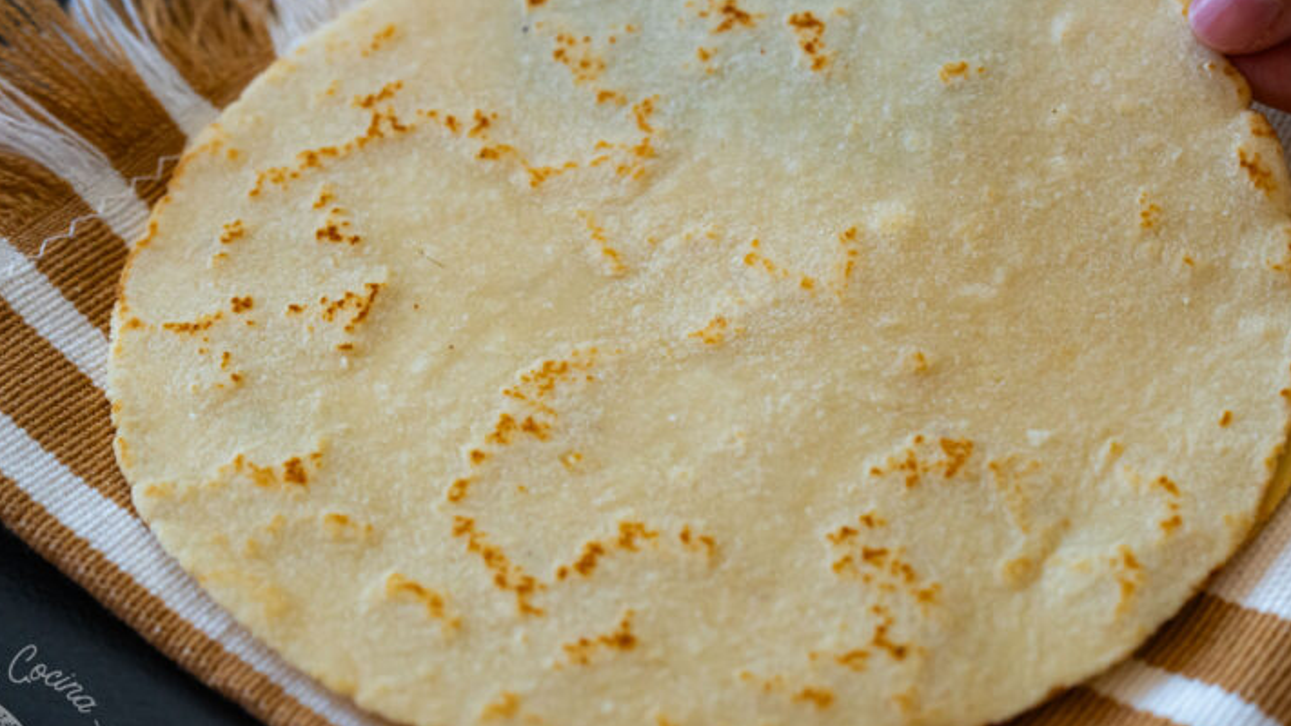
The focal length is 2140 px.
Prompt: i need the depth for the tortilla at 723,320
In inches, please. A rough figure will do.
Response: 11 in

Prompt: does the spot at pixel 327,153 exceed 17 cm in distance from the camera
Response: yes

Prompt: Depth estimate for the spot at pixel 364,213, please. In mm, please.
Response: 291 mm

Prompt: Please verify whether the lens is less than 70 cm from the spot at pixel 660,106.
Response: yes

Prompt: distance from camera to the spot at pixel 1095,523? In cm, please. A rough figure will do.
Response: 26 cm

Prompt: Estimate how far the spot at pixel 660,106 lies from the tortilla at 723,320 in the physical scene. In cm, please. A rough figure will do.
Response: 4 cm

